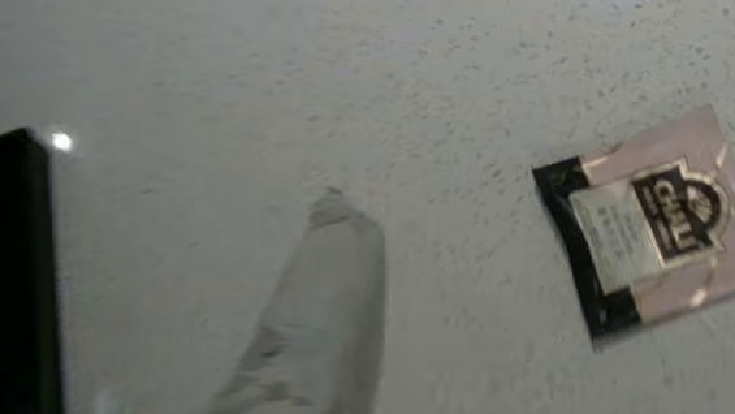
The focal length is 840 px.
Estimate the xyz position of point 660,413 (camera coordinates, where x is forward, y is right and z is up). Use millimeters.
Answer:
(338, 125, -88)

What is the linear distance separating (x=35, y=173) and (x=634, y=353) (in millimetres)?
340

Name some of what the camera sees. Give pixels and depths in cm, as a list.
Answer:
- sachet (654, 219): 36.8 cm

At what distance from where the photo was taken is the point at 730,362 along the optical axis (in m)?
0.334

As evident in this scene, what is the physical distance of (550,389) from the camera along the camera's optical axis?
1.181 ft

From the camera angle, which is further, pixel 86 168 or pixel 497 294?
pixel 86 168

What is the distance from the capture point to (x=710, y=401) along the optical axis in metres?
0.331

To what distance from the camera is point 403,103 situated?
443mm

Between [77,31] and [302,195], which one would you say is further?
[77,31]

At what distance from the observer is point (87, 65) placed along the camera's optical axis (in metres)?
0.530

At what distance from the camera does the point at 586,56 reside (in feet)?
1.355

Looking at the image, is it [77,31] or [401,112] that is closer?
[401,112]

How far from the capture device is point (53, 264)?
0.485 m

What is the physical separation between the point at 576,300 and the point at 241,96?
220 mm

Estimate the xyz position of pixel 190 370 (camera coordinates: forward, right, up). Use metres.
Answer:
(0.432, -0.086, -0.082)

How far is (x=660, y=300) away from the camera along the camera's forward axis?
0.354 meters

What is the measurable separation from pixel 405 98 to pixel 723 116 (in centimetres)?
16.0

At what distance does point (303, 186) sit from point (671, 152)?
0.186 meters
